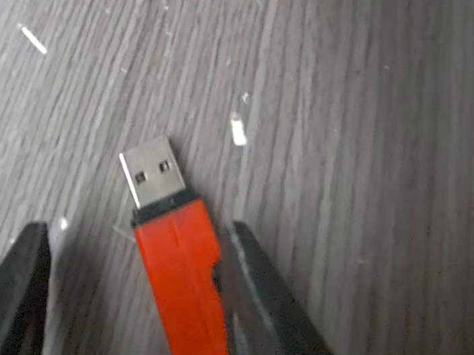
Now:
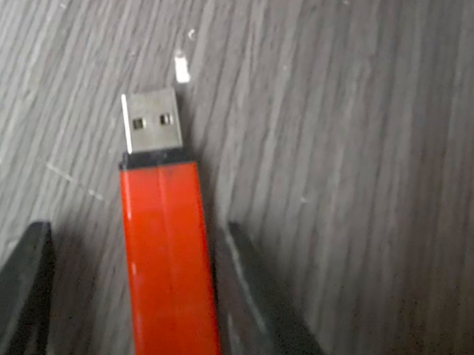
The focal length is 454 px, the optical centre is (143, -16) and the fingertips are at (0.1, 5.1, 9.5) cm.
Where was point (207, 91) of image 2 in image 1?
[264, 153]
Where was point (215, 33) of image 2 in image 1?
[268, 98]
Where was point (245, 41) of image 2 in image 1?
[296, 105]
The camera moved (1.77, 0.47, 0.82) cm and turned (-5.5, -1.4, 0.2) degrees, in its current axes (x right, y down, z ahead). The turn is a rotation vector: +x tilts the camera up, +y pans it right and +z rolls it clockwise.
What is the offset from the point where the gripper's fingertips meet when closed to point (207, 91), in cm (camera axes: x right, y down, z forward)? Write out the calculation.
Match in image 1: (264, 153)
Lens distortion: small
Corrected for the turn = (264, 153) rotated by (5.5, 1.4, -0.2) degrees = (273, 105)
Shift in x = 273 - 207 = 66 px
Pixels from centre = 273 - 143 = 130 px
Depth = (focal length * move right - pixels from centre * move ahead) / shift = (454 * 1.77 - 130 * 0.82) / 66 = (803.58 - 106.6) / 66 = 696.98 / 66 = 10.6 cm
Right of the camera ≈ 1.5 cm
Down from the camera ≈ 2.3 cm
Offset = (right, down, depth) - fingertips = (1.5, 2.3, 10.6) - (0.1, 5.1, 9.5) = (1.4, -2.8, 1.1) cm
Would closing now pinch that exact spot? no
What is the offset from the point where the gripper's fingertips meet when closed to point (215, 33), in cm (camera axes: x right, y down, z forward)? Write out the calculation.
Match in image 1: (268, 98)
Lens distortion: small
Corrected for the turn = (268, 98) rotated by (5.5, 1.4, -0.2) degrees = (278, 53)
Shift in x = 278 - 215 = 63 px
Pixels from centre = 278 - 143 = 135 px
Depth = (focal length * move right - pixels from centre * move ahead) / shift = (454 * 1.77 - 135 * 0.82) / 63 = (803.58 - 110.7) / 63 = 692.88 / 63 = 11.0 cm
Right of the camera = (x - centre x) * depth / focal length = (215 - 143) * 11.0 / 454 = 1.7 cm
Down from the camera = (y - centre y) * depth / focal length = (33 - (-16)) * 11.0 / 454 = 1.2 cm
Offset = (right, down, depth) - fingertips = (1.7, 1.2, 11.0) - (0.1, 5.1, 9.5) = (1.6, -3.9, 1.5) cm
Would closing now pinch that exact spot? no
